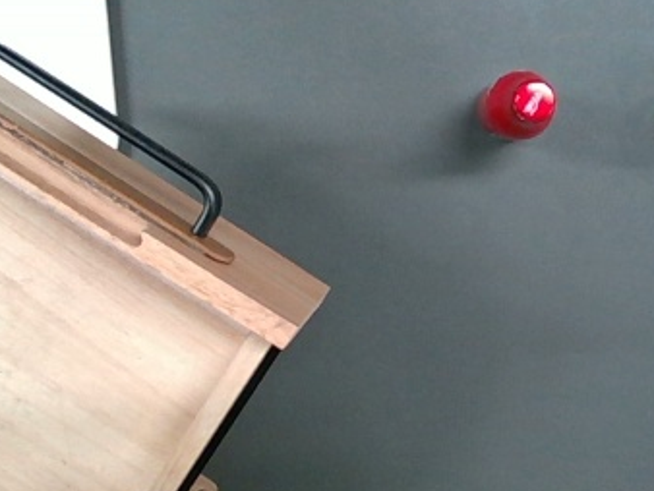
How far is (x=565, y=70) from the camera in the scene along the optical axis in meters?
0.644

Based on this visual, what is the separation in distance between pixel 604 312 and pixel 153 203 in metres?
0.432

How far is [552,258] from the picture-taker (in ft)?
2.195

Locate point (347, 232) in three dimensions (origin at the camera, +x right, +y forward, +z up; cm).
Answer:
(2.0, 68.8, 1.1)

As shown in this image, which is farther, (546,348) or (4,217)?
(546,348)

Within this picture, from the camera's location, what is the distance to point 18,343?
51.2 cm

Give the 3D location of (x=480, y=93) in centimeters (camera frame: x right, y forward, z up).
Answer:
(13.8, 65.6, 13.6)

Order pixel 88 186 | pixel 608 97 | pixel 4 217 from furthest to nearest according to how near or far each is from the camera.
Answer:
1. pixel 608 97
2. pixel 4 217
3. pixel 88 186

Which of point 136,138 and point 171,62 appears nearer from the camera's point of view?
point 136,138

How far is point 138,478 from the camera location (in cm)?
51.1

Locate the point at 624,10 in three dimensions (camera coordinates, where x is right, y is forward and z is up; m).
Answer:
(0.262, 0.631, 0.209)

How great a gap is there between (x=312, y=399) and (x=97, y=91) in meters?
0.340

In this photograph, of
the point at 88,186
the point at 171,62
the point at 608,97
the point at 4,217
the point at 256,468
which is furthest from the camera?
the point at 256,468

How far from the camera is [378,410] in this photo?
27.94 inches

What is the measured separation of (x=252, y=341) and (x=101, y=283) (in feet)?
0.431

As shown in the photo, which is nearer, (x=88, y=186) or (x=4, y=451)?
(x=88, y=186)

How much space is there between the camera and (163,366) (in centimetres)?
50.2

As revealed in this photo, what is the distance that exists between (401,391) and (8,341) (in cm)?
34.4

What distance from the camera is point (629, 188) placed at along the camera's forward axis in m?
0.652

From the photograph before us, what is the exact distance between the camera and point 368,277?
27.25 inches

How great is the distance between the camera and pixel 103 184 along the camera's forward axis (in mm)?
421

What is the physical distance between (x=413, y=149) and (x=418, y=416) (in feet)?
0.829

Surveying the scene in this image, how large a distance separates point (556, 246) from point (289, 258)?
0.246 metres
